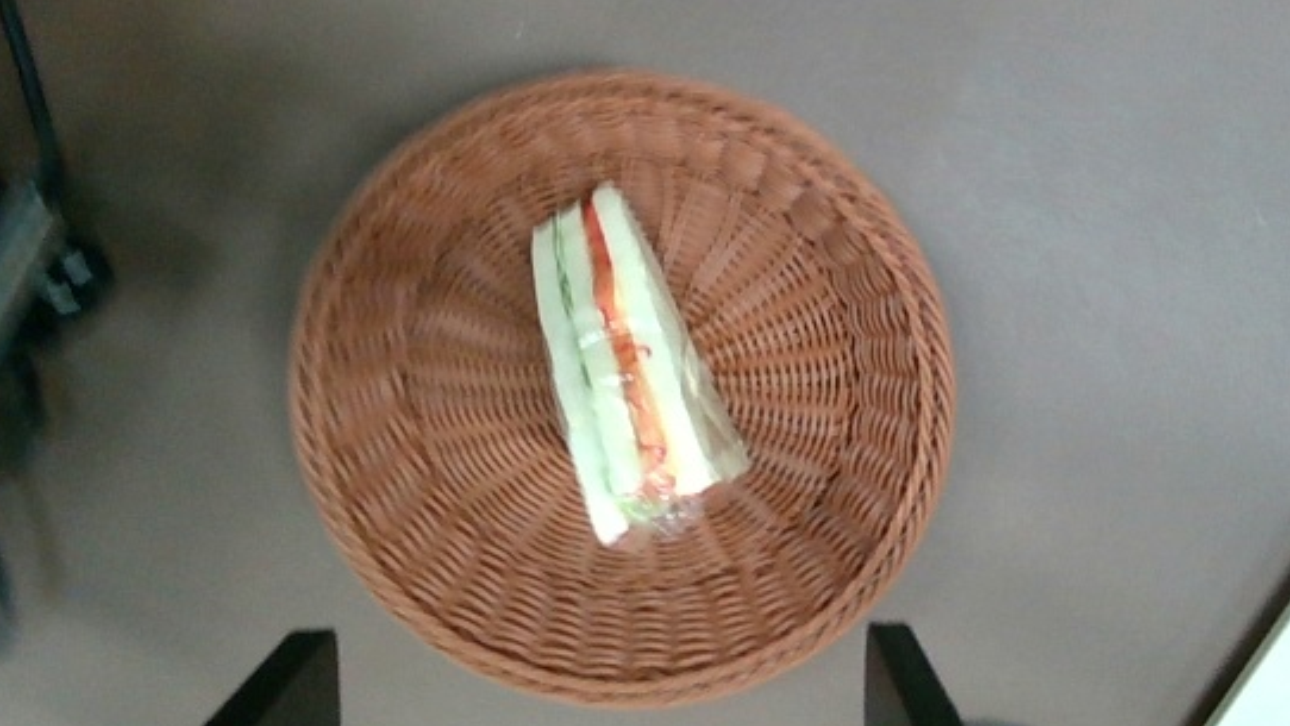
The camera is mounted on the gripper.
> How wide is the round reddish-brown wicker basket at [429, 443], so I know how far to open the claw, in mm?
289 mm
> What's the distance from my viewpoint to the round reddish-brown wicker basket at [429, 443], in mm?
453 mm
